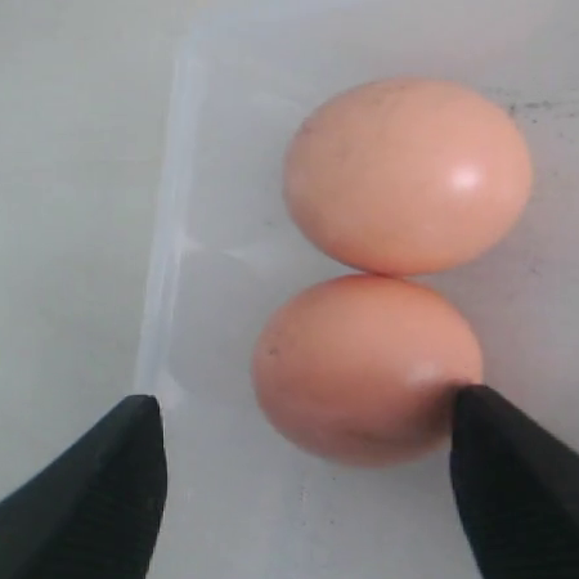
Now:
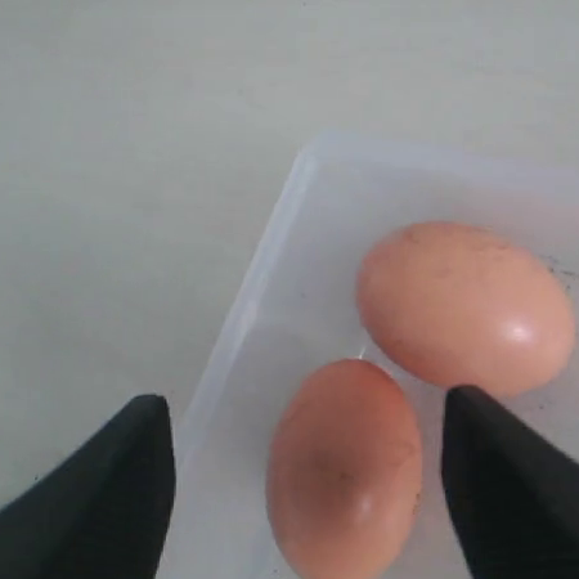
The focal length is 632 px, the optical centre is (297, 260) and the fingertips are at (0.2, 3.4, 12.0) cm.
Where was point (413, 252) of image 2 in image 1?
[311, 143]
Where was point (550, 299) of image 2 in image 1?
[477, 128]
